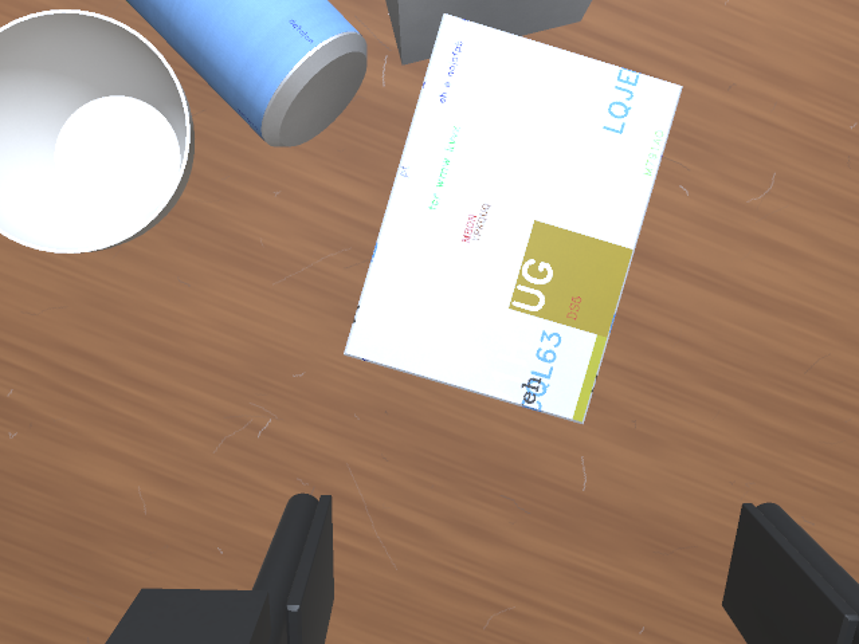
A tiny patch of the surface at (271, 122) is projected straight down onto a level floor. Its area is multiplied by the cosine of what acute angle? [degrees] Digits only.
67
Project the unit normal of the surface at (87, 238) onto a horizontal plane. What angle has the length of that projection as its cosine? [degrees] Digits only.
28
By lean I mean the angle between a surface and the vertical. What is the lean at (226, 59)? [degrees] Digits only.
50
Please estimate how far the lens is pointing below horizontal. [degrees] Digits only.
89
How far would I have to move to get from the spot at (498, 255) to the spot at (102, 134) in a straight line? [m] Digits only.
0.174
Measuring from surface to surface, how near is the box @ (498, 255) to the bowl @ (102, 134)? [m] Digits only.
0.075
